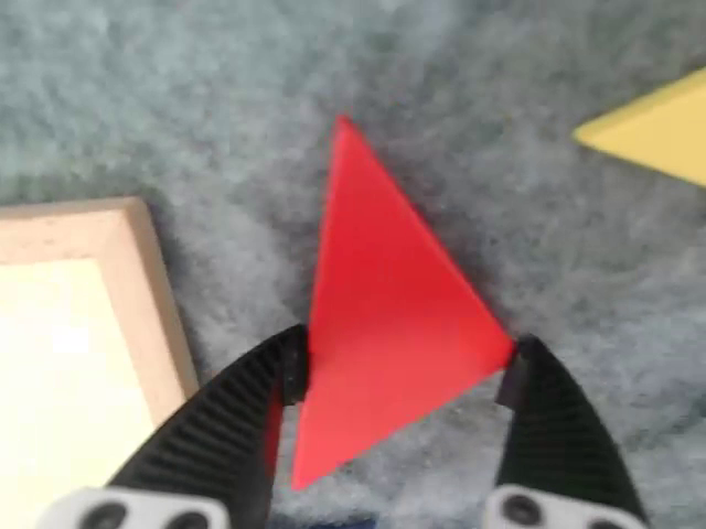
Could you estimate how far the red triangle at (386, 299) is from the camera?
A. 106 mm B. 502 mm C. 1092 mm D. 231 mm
A. 106 mm

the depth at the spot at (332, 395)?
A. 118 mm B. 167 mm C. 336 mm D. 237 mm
A. 118 mm

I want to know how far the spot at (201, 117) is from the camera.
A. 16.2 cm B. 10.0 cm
B. 10.0 cm

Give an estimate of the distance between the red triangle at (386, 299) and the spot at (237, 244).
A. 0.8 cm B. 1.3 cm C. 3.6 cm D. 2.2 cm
C. 3.6 cm

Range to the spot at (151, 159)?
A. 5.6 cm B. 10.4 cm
B. 10.4 cm

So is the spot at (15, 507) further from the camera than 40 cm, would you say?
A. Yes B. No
B. No

